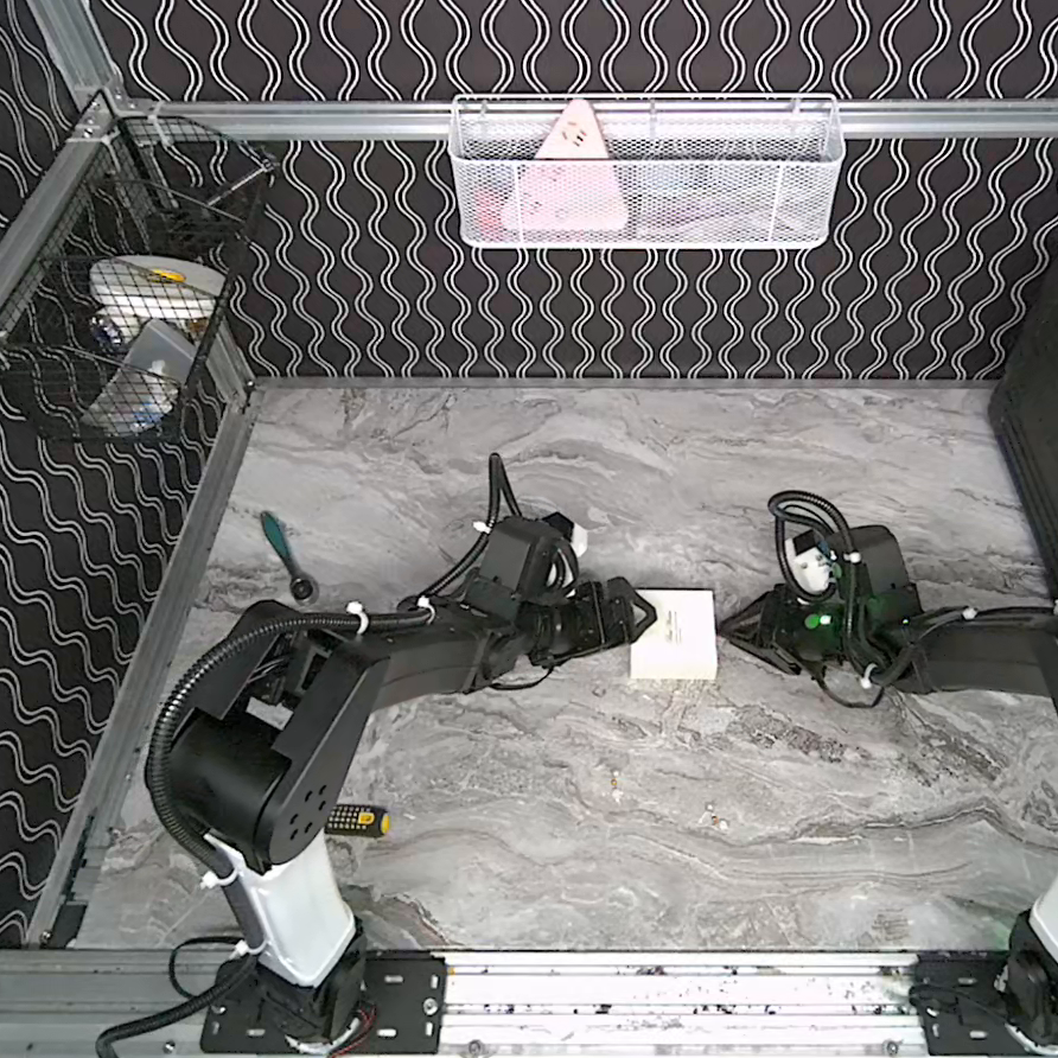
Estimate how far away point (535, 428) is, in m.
1.182
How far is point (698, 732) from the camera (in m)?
0.921
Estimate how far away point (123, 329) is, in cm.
85.2
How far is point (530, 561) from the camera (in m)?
0.778
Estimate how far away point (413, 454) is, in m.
1.153
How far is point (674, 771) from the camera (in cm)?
89.2
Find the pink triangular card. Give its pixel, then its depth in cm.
(579, 183), 87.8 cm
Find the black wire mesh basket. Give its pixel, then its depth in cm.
(115, 318), 83.9 cm
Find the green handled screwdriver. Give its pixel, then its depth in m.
(276, 536), 1.060 m
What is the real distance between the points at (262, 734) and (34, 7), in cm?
77.7
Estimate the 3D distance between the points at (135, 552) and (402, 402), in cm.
37.4
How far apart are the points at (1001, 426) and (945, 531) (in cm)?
16.4
